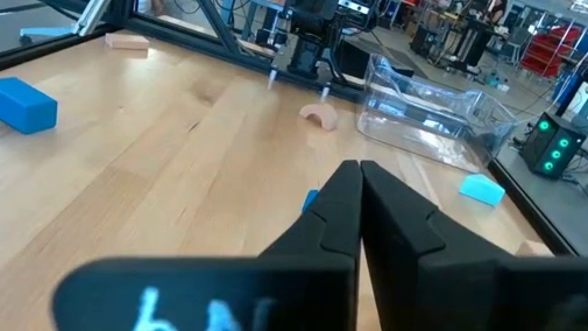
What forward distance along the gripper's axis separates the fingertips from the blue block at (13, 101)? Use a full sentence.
Measured along the approach axis, the fingertips are short of the blue block at (13, 101) by 0.236 m.

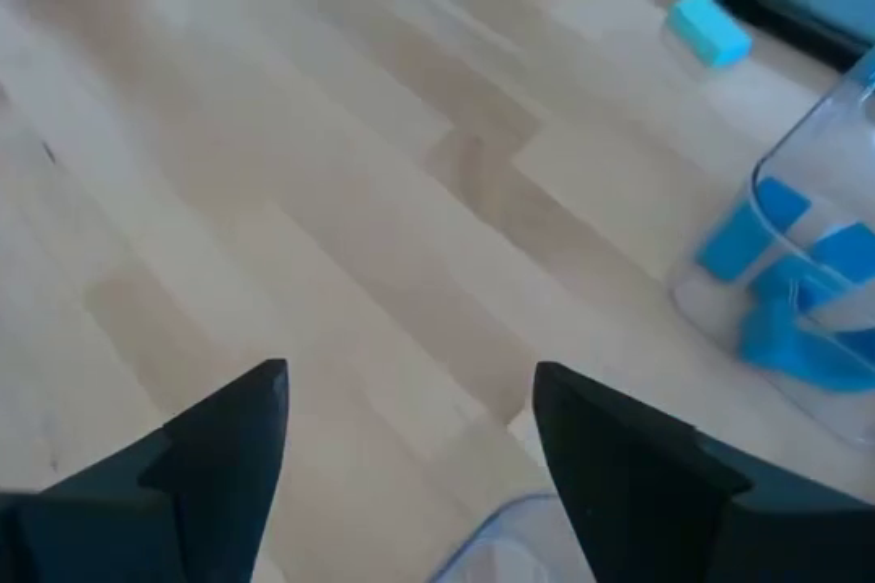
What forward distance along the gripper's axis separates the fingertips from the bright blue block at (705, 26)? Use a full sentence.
Measured along the approach axis, the fingertips are short of the bright blue block at (705, 26) by 0.349 m.

